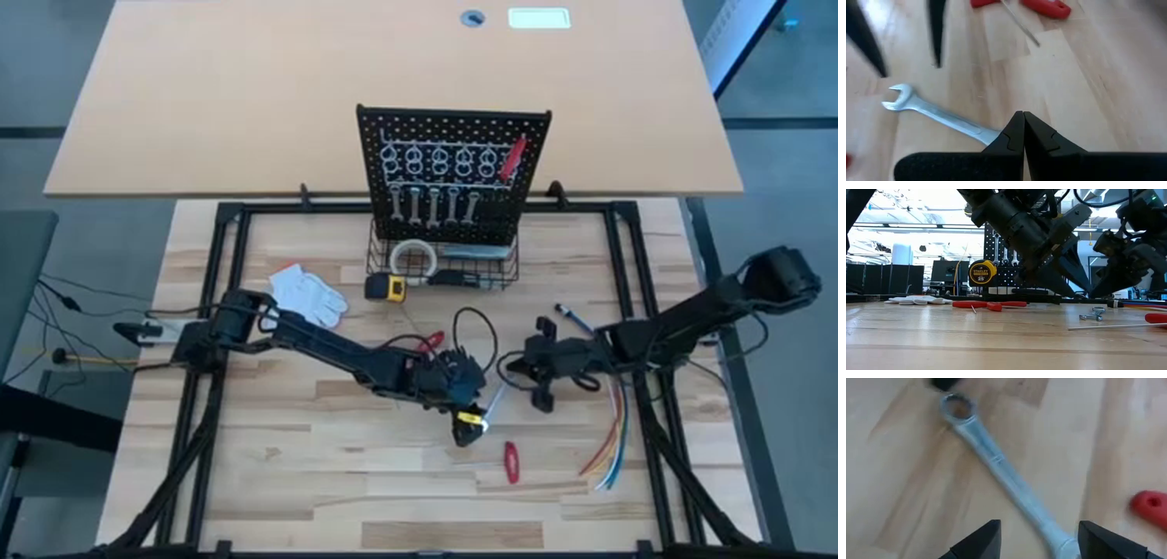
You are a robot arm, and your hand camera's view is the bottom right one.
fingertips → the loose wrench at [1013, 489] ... 49 millimetres
